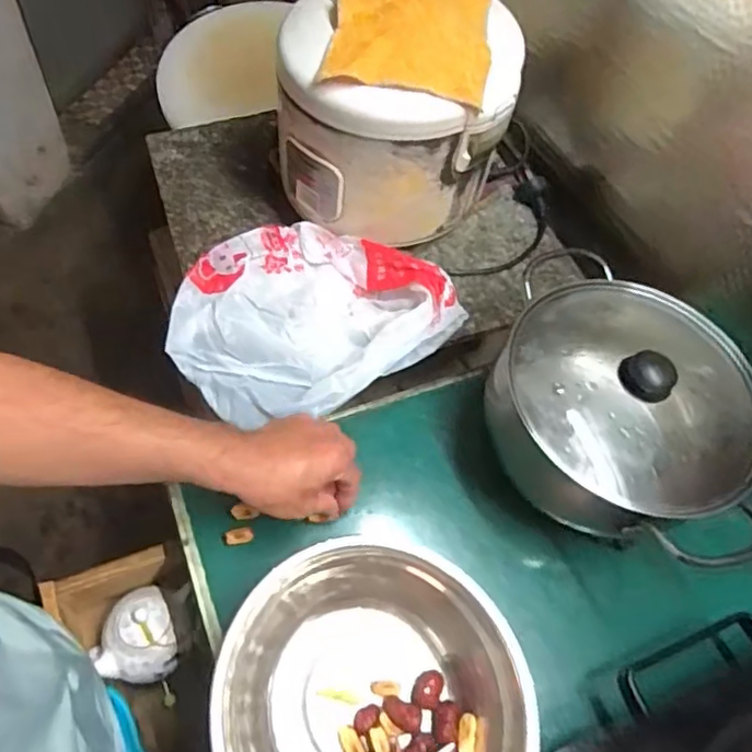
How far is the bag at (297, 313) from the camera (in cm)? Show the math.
Edges: (168, 317), (467, 317)
Physical size ≈ 33.2 cm
Apparent size = 467 − 168 = 299 px
Focal length ≈ 640 px
Distance from the camera = focal length × physical size ÷ apparent size = 640 × 33.2 ÷ 299 = 71.1 cm
